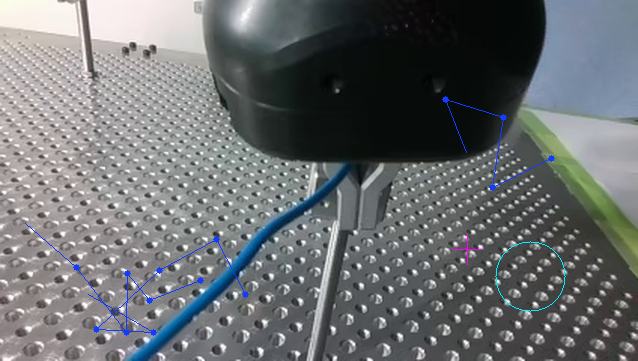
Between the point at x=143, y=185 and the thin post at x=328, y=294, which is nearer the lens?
The thin post at x=328, y=294
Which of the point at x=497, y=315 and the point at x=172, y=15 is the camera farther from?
The point at x=172, y=15
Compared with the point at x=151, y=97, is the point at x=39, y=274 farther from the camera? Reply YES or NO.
NO
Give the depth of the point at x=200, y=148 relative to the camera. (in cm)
43.9 centimeters
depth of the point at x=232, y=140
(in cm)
46.1 centimeters
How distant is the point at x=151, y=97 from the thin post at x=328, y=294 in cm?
41.3 centimeters
